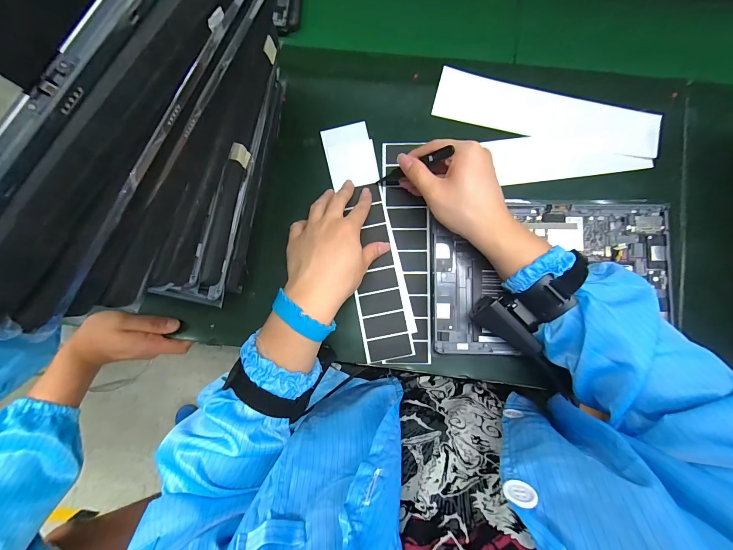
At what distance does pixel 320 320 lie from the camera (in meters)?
0.280

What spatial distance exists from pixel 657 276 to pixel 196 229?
463mm

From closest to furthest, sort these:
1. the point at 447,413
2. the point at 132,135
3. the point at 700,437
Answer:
the point at 132,135 → the point at 700,437 → the point at 447,413

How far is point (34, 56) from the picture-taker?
0.111 m

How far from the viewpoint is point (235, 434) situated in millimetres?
260

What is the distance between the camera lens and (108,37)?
0.392ft

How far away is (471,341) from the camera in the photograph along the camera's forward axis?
0.351 m

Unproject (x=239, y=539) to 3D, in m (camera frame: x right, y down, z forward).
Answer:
(-0.079, 0.164, 0.196)

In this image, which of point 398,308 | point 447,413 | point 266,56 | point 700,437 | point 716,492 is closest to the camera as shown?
point 716,492

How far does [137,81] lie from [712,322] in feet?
1.990

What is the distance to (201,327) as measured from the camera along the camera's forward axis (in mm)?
385

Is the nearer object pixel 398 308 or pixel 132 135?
pixel 132 135

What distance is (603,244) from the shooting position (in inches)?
13.80

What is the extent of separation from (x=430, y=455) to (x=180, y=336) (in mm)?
316

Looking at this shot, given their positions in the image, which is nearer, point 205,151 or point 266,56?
point 205,151

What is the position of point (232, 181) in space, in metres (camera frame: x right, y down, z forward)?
(-0.119, -0.084, 0.282)

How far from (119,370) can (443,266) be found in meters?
1.215

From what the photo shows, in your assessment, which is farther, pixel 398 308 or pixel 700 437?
pixel 398 308

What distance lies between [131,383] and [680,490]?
1.375m

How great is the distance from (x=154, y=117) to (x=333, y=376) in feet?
1.420

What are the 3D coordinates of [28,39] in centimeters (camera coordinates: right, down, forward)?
(-11.5, -8.0, 10.7)

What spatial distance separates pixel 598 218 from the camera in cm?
35.3

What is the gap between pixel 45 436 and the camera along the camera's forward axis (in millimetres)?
299
